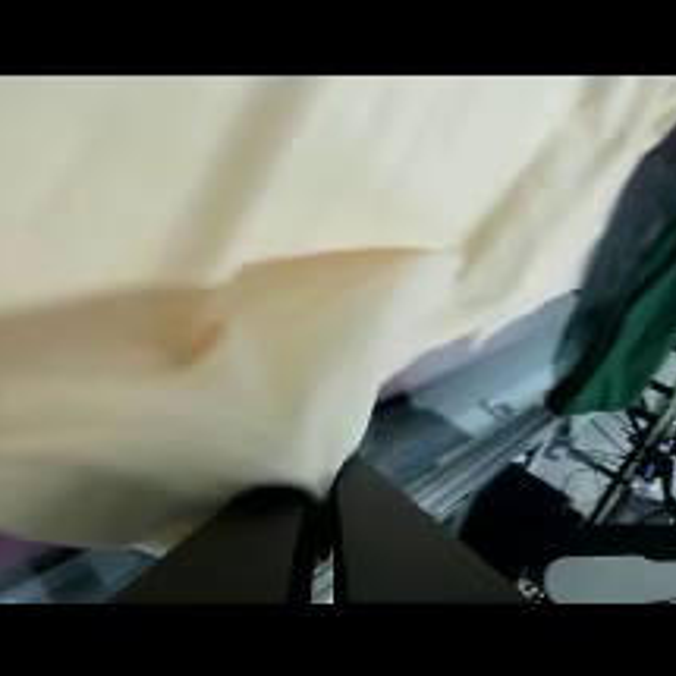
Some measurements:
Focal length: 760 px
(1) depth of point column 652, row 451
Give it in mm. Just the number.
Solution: 2914
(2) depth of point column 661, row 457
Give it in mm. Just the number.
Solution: 2914
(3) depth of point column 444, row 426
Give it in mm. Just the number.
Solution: 601
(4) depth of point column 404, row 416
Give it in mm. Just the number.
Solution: 527
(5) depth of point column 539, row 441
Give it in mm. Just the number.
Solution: 876
